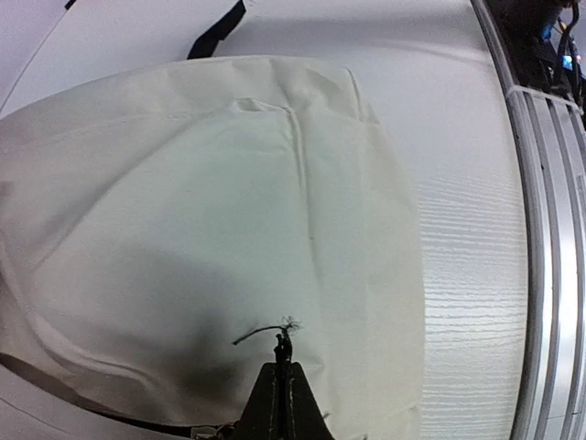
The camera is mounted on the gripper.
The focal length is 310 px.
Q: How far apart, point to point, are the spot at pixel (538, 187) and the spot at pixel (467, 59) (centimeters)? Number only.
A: 15.5
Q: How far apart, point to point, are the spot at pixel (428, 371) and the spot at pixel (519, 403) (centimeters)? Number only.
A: 8.7
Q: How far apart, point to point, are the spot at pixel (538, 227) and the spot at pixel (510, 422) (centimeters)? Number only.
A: 15.3
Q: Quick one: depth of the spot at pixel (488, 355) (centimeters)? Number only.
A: 17.5
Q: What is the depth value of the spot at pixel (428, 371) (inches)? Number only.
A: 7.0
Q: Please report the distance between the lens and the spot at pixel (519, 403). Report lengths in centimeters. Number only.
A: 15.5
